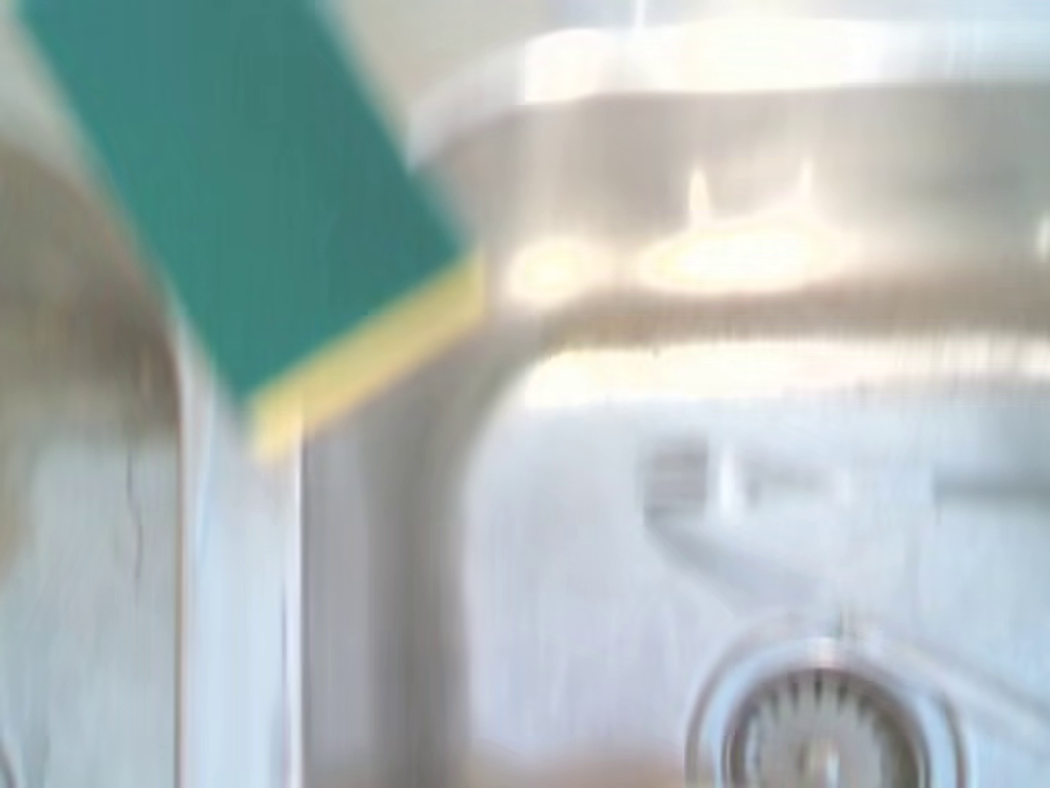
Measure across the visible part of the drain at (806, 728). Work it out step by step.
Physical span: about 7.5 cm
Edge pixels: (730, 728), (908, 728)
Apparent span = 908 - 730 = 178 px
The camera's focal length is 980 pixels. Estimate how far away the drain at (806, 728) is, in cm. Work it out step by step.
Depth = focal length * physical span / apparent span = 980 * 7.5 / 178 = 41.3 cm
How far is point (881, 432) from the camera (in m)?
0.436
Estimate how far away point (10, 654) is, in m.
0.405
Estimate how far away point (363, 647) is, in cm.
41.0
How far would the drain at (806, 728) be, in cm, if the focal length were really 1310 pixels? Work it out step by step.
Depth = focal length * physical span / apparent span = 1310 * 7.5 / 178 = 55.2 cm
